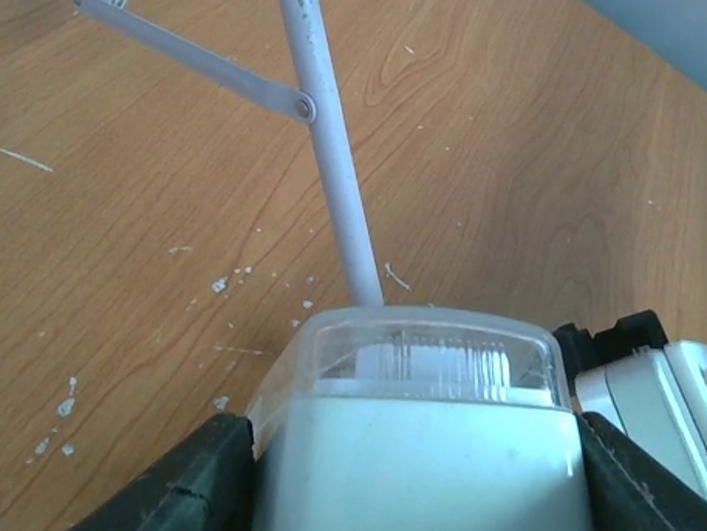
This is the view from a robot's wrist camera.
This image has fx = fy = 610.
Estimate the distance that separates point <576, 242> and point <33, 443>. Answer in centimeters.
33 cm.

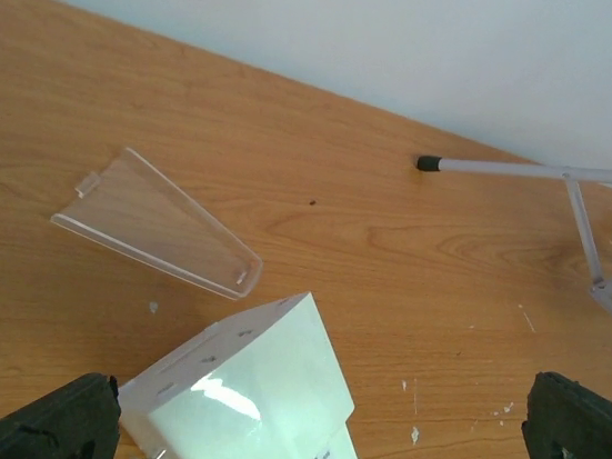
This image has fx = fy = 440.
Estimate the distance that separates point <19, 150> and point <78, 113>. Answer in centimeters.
6 cm.

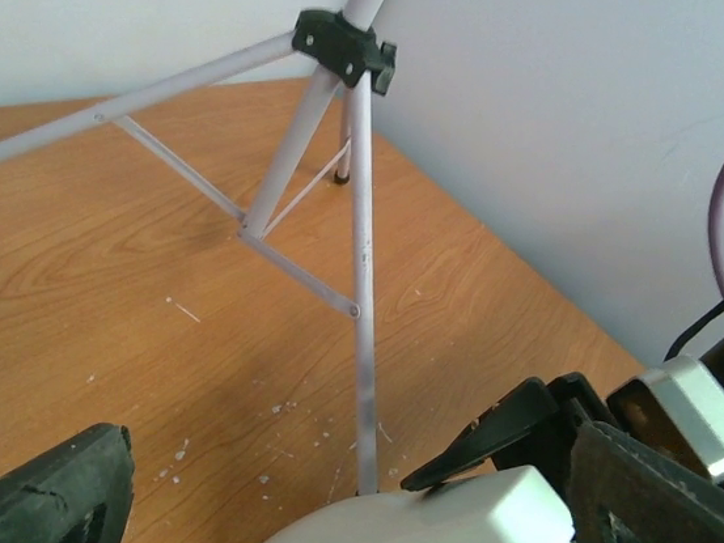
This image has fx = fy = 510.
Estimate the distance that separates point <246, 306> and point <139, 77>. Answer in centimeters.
32 cm.

